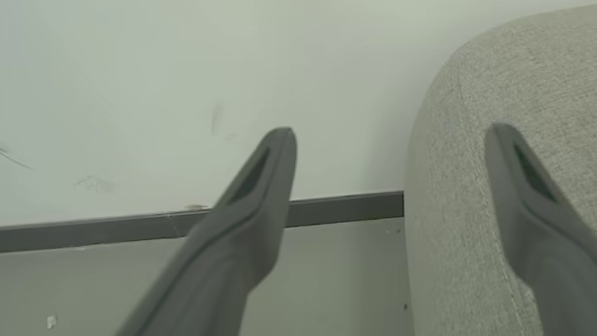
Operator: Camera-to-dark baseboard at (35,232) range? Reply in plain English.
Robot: About 668 millimetres from the camera.
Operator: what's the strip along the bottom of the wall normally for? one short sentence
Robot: It covers the joint between wall and floor and protects the wall from scuffs.
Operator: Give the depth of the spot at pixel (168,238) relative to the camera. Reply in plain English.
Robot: 648 millimetres or so.
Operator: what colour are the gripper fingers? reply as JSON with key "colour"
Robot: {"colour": "grey"}
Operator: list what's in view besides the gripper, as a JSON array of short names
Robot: ["wall", "baseboard", "floor", "fabric-covered furniture"]
